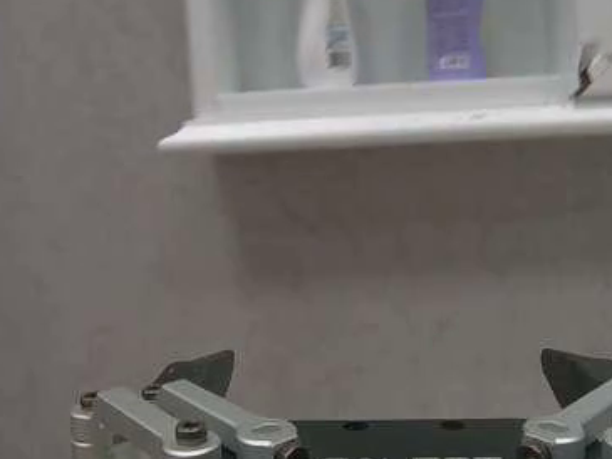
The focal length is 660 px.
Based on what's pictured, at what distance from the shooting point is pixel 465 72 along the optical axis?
0.47 m

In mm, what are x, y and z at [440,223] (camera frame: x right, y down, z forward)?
(118, -5, 565)

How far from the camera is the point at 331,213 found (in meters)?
0.58

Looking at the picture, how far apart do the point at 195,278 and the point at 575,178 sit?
0.35 meters

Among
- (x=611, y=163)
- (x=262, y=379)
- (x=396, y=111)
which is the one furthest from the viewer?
(x=262, y=379)

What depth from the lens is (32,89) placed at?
1.961ft

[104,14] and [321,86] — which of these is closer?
[321,86]

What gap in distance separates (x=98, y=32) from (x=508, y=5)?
0.36 meters

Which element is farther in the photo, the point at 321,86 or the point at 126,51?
the point at 126,51

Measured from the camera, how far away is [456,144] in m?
0.55

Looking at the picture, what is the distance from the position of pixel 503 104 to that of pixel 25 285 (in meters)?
0.46

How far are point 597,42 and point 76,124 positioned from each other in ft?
1.43

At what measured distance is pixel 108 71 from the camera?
0.59 metres

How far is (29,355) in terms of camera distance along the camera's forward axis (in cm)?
63.5

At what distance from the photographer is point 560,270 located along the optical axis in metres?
0.56

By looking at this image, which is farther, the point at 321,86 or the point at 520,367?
the point at 520,367

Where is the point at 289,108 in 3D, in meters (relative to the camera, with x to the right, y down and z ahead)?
(-0.011, -0.088, 0.473)

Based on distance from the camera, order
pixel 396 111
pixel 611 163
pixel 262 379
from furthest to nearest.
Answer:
pixel 262 379, pixel 611 163, pixel 396 111

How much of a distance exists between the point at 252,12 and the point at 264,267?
222 millimetres

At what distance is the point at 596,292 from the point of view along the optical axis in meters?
0.56

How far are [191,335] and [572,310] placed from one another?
0.34 meters

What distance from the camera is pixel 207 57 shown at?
477 mm

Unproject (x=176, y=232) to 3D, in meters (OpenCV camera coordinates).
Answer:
(-0.114, 0.002, 0.599)
